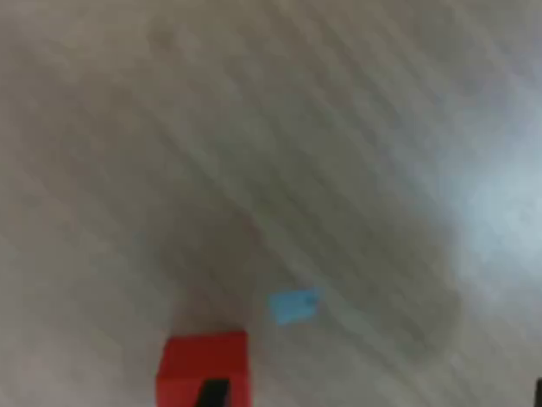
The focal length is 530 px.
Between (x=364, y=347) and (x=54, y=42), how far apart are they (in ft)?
0.423

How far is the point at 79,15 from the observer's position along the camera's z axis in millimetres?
139

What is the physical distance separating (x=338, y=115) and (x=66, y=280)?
0.094 meters

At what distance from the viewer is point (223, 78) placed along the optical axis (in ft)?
0.479

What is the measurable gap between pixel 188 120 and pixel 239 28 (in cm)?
2.8

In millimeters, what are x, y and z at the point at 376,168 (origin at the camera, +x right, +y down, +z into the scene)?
(31, -10, 156)

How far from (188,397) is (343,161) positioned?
0.258ft

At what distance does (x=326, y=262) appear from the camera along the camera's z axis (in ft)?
0.536

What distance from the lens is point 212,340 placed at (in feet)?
0.534

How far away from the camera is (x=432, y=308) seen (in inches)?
6.71

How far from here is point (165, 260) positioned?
0.160 m

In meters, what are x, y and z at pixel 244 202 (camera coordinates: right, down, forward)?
(-0.008, 0.000, 0.156)

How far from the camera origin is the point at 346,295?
16.7 centimetres

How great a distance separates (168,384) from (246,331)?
34 millimetres

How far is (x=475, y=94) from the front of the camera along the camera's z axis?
6.00 inches

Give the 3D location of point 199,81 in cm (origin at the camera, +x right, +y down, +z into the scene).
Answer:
(-2.0, -3.4, 14.6)

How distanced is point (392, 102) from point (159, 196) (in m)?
0.072

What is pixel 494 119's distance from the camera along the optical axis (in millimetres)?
155
